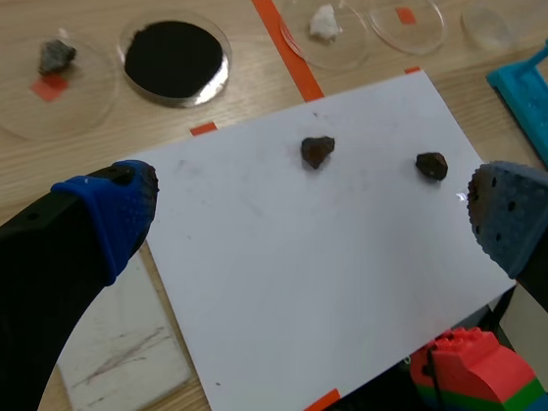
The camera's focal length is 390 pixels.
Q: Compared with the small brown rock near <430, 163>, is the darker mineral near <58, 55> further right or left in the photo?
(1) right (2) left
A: (2)
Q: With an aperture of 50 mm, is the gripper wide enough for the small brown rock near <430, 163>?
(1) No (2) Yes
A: (2)
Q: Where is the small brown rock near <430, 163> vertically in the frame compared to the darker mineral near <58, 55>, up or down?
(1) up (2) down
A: (2)
